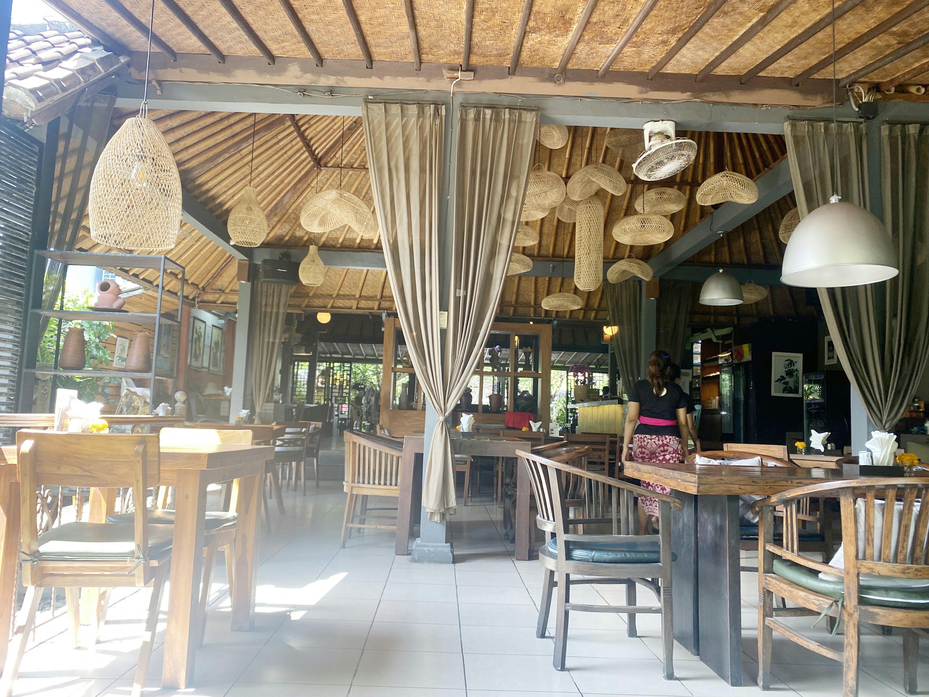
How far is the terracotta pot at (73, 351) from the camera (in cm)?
486.3
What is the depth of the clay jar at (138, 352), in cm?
499.6
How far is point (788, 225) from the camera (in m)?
6.602
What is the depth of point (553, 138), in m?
5.586
